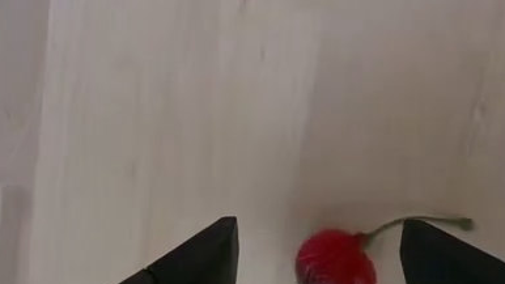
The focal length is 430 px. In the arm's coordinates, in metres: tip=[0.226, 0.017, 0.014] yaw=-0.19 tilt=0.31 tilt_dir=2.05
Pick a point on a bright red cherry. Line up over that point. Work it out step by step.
Bright red cherry: at (334, 268)
Where the gripper would land: (331, 214)
Offset right in the picture ≈ 0.002 m
Offset up in the picture ≈ -0.014 m
Picture right, in the arm's axes = (cos(yaw), sin(yaw)) = (cos(-0.19), sin(-0.19)) = (0.982, -0.189)
Picture up, in the arm's axes = (-sin(yaw), cos(yaw)) = (0.189, 0.982)
Move = offset right * picture right + offset up * picture up = 0.002 * (0.982, -0.189) + (-0.014) * (0.189, 0.982) = (-0.001, -0.014) m
Goal = tip + move = (0.226, 0.017) + (-0.001, -0.014) = (0.225, 0.003) m
Length of the move = sqrt((-0.001)^2 + (-0.014)^2) = 0.014 m
Lined up before moving (within 0.02 m)? 0.014 < 0.02, so yes
